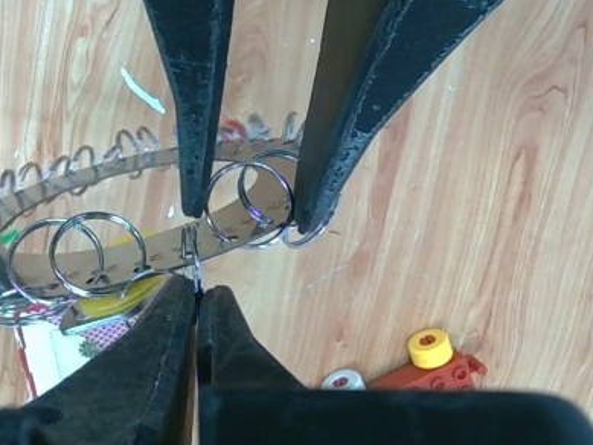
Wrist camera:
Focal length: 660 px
Camera distance of pixel column 514, row 55 in centimeters? -> 41.9 cm
Camera distance of pixel column 581, row 159 in centimeters? -> 45.4 cm
Camera distance of pixel column 326, row 424 in centimeters? -> 3.4 cm
Camera distance of pixel column 424, row 165 in centimeters? -> 42.2 cm
Camera distance of pixel column 38, row 22 in centimeters? -> 33.4 cm
